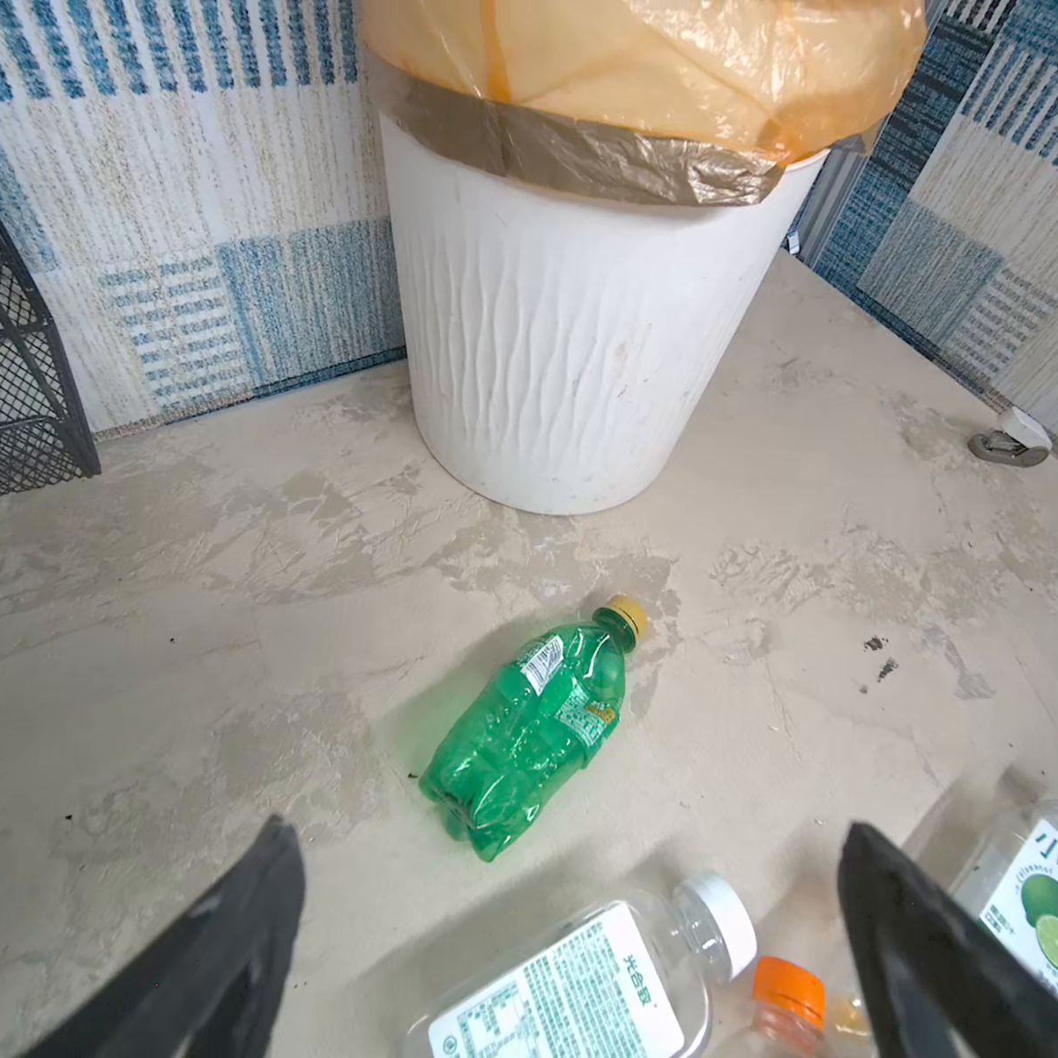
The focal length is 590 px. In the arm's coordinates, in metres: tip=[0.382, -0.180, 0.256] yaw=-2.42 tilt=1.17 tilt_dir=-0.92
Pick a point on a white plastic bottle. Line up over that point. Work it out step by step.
White plastic bottle: at (1046, 890)
Where the gripper would land: (487, 974)
Gap right in the image ~ 0.284 m
Gap up in the image ~ 0.032 m
Image right, in the arm's axes = (cos(yaw), sin(yaw)) = (cos(-2.42), sin(-2.42)) = (-0.751, -0.661)
Image up, in the arm's axes = (-sin(yaw), cos(yaw)) = (0.661, -0.751)
Move = gap right * image right + gap up * image up = 0.284 * (-0.751, -0.661) + 0.032 * (0.661, -0.751) = (-0.192, -0.212) m
Goal = tip + move = (0.382, -0.180) + (-0.192, -0.212) = (0.190, -0.392) m
Distance to move = sqrt((-0.192)**2 + (-0.212)**2) = 0.286 m
Lined up before moving (within 0.02 m)? 0.286 >= 0.02, so no
